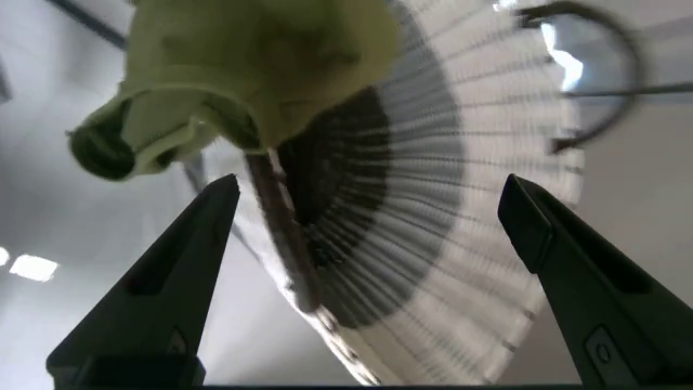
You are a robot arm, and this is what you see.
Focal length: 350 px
Range to point (24, 44) in cm? No need to be exact. Number only.
=> 47
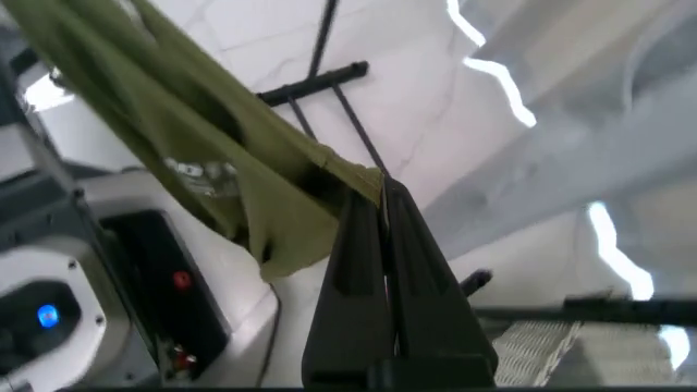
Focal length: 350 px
Range to point (401, 32) in cm? No need to be exact. Number only.
=> 118
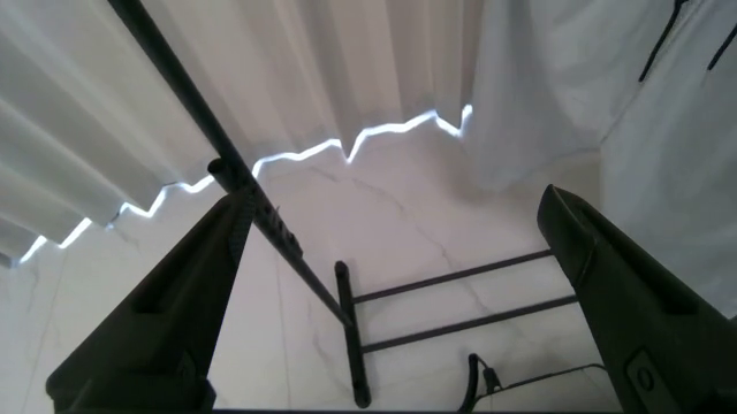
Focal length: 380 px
Range to point (359, 329) in cm? No need to be exact. Number only.
=> 105
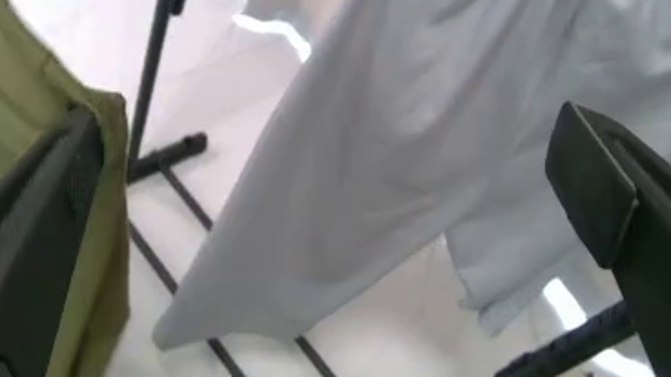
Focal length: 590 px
Range to point (412, 122) in cm? No need to be exact. Number only.
=> 54
